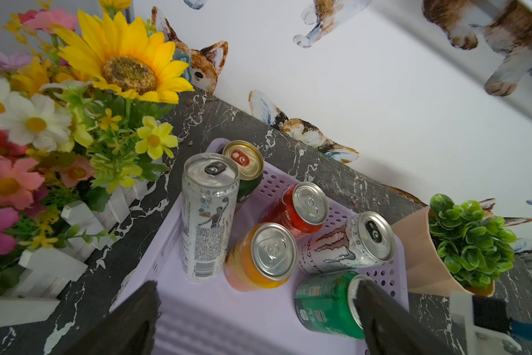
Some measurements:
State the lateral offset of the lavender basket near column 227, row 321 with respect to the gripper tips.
In the left-right direction, the lavender basket near column 227, row 321 is displaced from the claw by 4.2 cm to the left.
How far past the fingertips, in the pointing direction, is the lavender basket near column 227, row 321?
Looking down the gripper's axis, the fingertips are behind the lavender basket near column 227, row 321 by 9.2 cm.
